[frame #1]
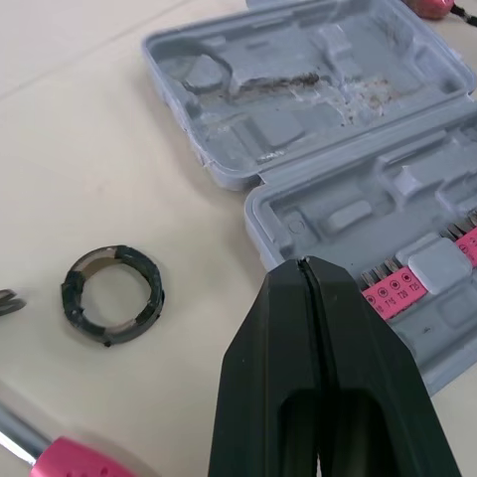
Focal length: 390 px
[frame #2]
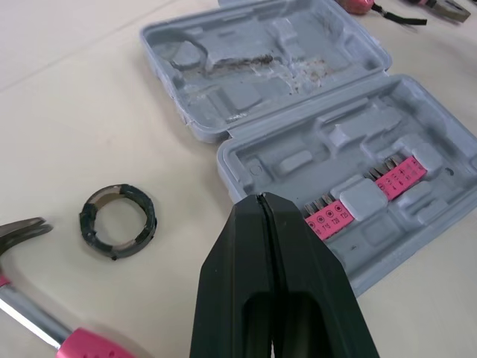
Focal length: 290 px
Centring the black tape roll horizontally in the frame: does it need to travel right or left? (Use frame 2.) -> right
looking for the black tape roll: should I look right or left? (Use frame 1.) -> left
